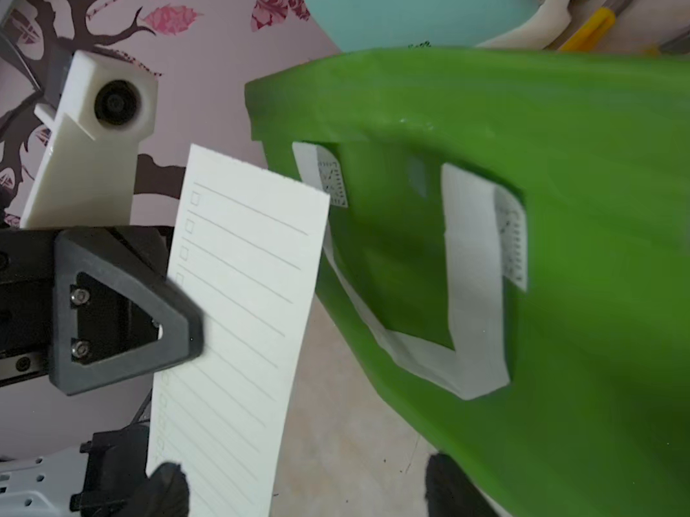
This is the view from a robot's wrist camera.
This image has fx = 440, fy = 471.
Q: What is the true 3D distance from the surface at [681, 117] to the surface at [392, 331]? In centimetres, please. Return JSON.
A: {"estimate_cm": 18.3}
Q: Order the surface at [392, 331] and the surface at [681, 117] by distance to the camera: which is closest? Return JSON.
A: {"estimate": "surface at [681, 117]"}
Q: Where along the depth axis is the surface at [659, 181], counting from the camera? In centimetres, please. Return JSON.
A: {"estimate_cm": 9.2}
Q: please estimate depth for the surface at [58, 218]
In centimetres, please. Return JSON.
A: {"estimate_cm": 18.8}
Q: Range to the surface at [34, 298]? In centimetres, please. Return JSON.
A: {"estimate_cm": 17.7}
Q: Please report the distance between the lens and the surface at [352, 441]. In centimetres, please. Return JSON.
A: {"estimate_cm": 40.1}
